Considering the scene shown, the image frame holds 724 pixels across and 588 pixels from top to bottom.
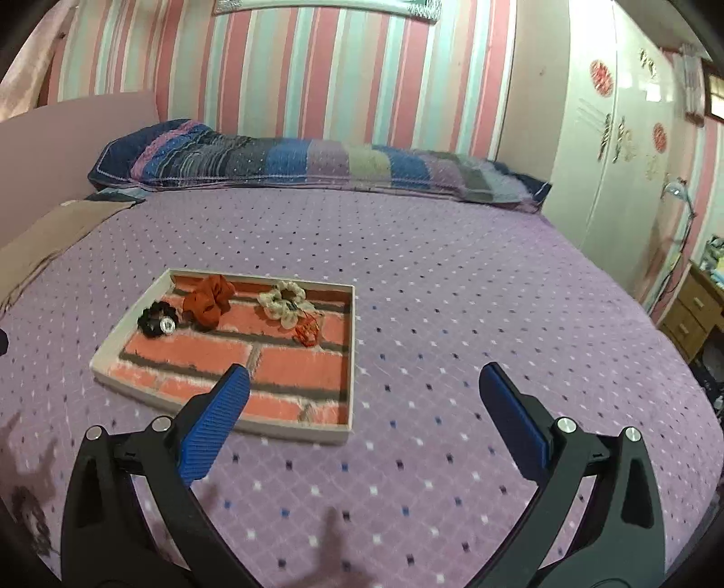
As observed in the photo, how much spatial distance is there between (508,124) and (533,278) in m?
1.386

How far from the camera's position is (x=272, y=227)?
0.658 metres

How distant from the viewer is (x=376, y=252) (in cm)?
60.9

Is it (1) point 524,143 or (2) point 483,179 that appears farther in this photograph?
(1) point 524,143

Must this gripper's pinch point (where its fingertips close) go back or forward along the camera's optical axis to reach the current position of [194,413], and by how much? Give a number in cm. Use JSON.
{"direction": "back", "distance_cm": 5.8}

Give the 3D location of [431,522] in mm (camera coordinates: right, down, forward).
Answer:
(64, 213, 181)

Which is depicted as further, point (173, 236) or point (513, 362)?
point (173, 236)

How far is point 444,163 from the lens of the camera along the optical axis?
112.7 centimetres

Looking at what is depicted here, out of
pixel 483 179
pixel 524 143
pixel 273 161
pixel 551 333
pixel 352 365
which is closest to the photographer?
pixel 352 365

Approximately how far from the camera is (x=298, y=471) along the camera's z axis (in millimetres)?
217

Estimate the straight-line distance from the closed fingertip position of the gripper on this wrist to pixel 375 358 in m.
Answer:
0.237

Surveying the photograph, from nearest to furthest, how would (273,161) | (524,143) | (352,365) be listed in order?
(352,365), (273,161), (524,143)

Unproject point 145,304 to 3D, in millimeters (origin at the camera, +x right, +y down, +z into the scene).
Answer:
(-340, 26, 343)

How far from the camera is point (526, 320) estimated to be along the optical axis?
45.9 cm

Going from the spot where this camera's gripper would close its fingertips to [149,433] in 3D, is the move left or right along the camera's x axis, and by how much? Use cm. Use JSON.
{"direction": "left", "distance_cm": 6.3}

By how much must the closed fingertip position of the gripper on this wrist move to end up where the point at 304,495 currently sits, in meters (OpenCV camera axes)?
(-0.052, 0.150, 0.067)

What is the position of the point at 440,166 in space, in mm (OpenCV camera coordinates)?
(347, -529, 1103)

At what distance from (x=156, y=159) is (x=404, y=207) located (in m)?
1.124

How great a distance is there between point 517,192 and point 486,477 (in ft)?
4.273

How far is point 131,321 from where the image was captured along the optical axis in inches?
12.16

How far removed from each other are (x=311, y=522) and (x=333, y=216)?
72.5 cm

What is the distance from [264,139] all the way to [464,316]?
1373mm

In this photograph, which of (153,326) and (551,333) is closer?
(153,326)

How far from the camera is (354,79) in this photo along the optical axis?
129.4 centimetres

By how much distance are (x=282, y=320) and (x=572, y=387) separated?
1.491 ft

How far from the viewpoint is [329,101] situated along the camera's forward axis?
4.471 feet

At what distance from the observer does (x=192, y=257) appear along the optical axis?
51.5cm
